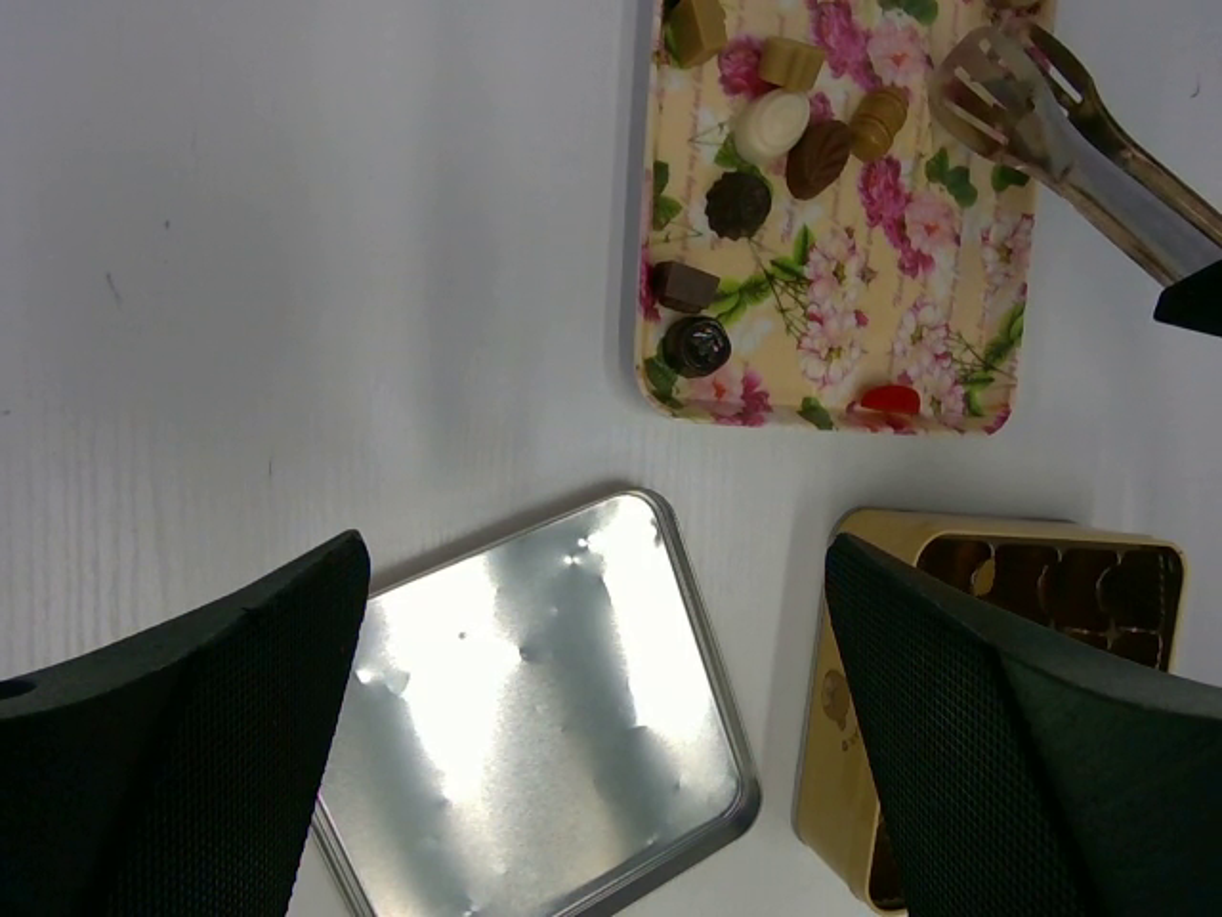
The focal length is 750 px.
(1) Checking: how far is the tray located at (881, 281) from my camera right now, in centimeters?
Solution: 36.4 cm.
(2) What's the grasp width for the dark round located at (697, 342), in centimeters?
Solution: 2.9 cm.
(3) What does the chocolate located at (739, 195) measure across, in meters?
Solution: 0.028 m.
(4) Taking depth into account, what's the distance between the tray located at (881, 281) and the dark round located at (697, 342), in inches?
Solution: 4.3 in.
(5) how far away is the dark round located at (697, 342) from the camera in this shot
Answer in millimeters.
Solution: 321 mm.
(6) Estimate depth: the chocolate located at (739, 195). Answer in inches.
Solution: 12.9 in.
